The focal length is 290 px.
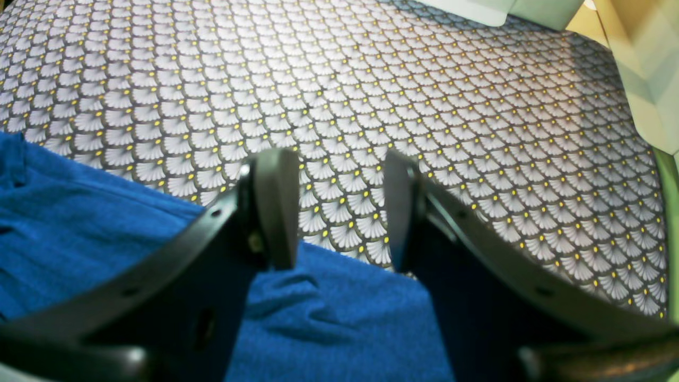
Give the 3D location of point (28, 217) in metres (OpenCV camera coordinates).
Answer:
(-0.270, 0.023, 0.249)

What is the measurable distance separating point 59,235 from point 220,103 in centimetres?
20.0

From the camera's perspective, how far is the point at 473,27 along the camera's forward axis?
0.506 metres

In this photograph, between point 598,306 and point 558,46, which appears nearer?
point 598,306

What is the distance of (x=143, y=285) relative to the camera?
0.057m

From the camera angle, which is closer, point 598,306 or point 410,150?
point 598,306

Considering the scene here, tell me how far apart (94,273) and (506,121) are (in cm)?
47.9

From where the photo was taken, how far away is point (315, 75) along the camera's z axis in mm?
389

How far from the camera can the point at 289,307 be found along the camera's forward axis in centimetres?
24.0

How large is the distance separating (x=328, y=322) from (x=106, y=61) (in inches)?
15.93

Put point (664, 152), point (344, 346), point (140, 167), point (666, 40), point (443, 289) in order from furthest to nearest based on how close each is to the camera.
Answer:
point (666, 40) → point (664, 152) → point (140, 167) → point (344, 346) → point (443, 289)

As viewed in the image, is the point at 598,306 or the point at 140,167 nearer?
the point at 598,306

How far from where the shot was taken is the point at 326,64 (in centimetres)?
40.3

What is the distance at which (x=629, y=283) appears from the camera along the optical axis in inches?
11.53

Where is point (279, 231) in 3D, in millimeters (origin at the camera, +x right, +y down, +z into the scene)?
(-18, 12, 88)

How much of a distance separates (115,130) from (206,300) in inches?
12.95

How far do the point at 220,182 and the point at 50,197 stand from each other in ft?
0.479

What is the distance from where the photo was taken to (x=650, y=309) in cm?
28.1

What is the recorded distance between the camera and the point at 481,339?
6.7 centimetres

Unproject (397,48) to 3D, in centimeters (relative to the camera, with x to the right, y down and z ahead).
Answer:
(8.8, -21.8, 44.3)

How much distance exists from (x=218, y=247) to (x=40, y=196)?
303 millimetres

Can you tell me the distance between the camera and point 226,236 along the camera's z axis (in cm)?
7.8

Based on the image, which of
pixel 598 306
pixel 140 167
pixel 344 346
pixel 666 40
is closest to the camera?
pixel 598 306
